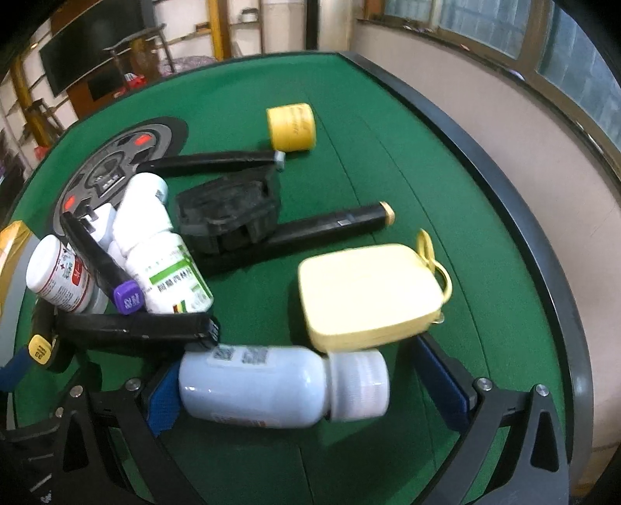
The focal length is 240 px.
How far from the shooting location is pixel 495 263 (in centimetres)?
13.3

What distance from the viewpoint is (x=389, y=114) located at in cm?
23.5

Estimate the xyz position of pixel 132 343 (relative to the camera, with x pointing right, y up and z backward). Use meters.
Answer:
(-0.075, -0.034, -0.076)

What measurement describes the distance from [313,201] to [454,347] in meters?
0.12

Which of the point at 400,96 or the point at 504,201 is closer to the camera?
the point at 504,201

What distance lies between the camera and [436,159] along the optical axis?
0.19 metres

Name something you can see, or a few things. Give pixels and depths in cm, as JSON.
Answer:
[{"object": "flat yellow case", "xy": [369, 291], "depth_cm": 10.0}, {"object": "black clip", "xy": [229, 210], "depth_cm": 10.0}, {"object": "small yellow jar", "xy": [291, 126], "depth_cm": 15.7}, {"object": "long marker", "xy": [330, 225], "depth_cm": 12.8}, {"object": "pale blue bottle", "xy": [272, 385], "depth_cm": 7.1}]

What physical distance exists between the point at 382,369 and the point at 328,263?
0.05 metres

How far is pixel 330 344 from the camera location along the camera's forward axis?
0.308ft

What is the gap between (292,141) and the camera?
16.5 cm

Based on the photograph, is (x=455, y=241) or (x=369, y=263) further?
(x=455, y=241)

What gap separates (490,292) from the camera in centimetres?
12.2

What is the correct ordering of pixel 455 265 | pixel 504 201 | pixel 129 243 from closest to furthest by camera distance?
pixel 129 243, pixel 455 265, pixel 504 201

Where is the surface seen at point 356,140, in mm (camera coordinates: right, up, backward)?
(43, 112, -198)

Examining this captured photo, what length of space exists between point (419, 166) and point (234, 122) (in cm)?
19.3

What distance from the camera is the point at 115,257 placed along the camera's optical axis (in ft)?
0.33

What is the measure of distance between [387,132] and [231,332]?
0.746 ft

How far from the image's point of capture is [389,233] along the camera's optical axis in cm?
14.4
